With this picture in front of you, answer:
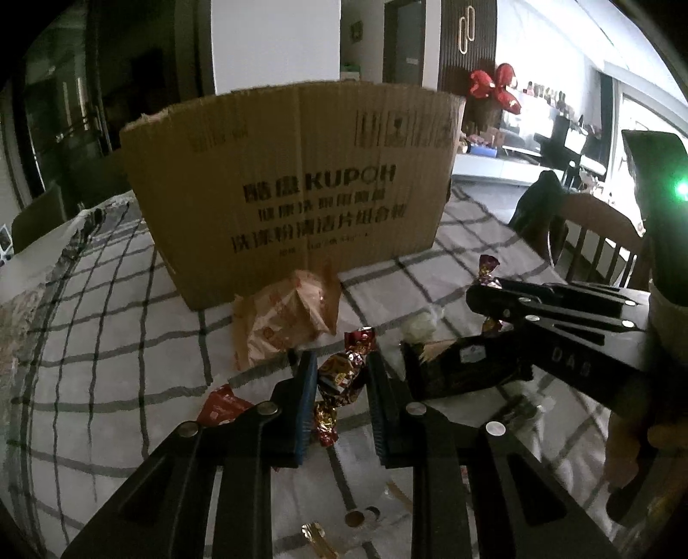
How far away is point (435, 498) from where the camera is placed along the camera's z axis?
0.133 ft

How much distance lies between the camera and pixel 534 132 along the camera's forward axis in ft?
6.650

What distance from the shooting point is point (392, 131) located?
143 mm

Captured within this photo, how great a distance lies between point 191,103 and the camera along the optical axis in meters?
0.090

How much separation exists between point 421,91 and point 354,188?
0.082m

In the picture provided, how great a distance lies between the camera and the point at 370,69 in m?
2.579

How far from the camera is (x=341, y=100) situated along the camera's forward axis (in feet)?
0.391

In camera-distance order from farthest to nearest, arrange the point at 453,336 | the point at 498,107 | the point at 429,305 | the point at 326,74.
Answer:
the point at 498,107 → the point at 326,74 → the point at 429,305 → the point at 453,336

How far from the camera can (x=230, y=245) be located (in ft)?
0.530

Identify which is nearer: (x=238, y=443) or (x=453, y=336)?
(x=238, y=443)

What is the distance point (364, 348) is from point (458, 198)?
303 millimetres

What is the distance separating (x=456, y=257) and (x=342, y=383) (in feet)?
0.619

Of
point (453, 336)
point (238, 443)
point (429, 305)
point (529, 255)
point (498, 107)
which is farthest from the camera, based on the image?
point (498, 107)

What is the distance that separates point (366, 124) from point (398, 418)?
15.2cm

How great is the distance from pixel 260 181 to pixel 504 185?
2.913 metres

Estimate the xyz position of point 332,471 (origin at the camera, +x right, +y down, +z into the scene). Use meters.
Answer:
(-0.005, 0.093, 0.116)

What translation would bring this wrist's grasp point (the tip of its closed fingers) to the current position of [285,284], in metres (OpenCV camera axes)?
(-0.034, -0.040, 0.031)

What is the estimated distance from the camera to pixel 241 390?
14.7cm

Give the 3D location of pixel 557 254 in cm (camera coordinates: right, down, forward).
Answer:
(39.6, -7.0, 35.9)

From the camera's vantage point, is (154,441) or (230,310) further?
(230,310)

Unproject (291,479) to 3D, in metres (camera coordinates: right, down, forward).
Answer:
(-0.026, 0.098, 0.111)

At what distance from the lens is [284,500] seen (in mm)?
103

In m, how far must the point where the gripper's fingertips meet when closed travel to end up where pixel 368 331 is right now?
0.022

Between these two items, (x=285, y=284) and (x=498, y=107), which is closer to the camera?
(x=285, y=284)

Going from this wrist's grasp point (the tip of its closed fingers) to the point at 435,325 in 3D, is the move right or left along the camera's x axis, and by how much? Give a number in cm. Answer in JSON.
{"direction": "right", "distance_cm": 6.6}

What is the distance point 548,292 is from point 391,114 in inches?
5.86

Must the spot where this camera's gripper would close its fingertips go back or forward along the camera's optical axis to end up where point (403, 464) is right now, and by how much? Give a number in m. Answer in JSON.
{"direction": "back", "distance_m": 0.068}
